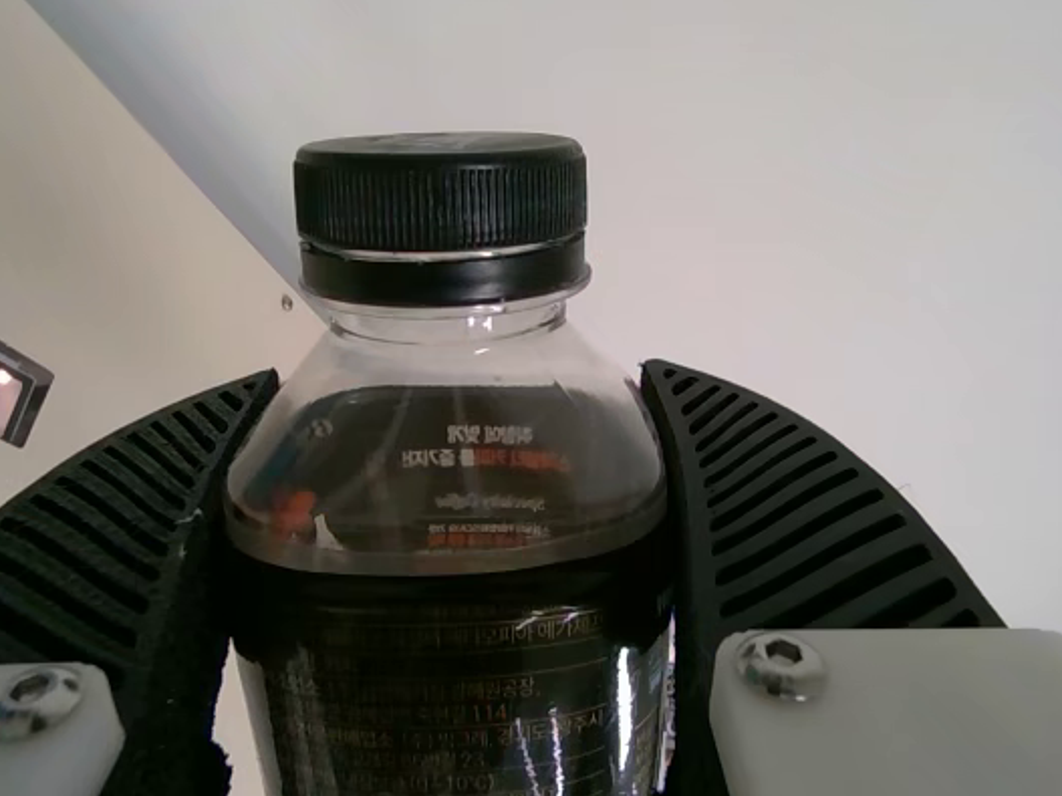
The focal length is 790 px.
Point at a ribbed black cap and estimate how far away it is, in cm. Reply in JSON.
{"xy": [416, 196], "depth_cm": 9.0}
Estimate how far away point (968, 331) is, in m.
0.703
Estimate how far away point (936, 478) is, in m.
0.855
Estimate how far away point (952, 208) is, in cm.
62.1
